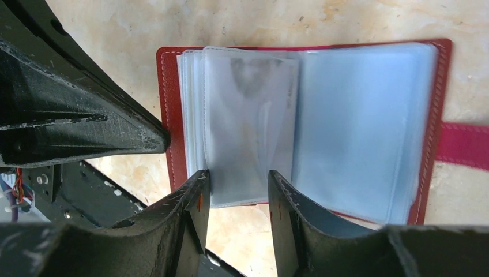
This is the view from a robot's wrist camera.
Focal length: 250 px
1. To drag the dark red card holder near column 171, row 86 across to the pinker strap near column 465, row 144, does it go up or down in the image?
Down
2. The dark red card holder near column 171, row 86 is the destination. Which way should the pinker strap near column 465, row 144 be pushed: left or right?
Left
